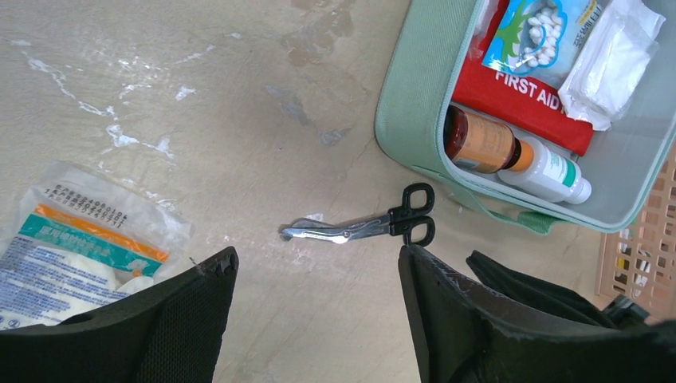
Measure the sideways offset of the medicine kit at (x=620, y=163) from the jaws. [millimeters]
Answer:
280 millimeters right
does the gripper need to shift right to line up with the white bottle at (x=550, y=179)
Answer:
yes
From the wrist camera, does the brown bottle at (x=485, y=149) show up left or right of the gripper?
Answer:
right
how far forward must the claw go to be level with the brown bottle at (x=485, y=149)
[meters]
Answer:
0.12 meters
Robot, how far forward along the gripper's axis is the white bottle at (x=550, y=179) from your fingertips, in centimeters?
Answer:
13 centimeters
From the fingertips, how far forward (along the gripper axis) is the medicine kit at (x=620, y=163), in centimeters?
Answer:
16 centimeters
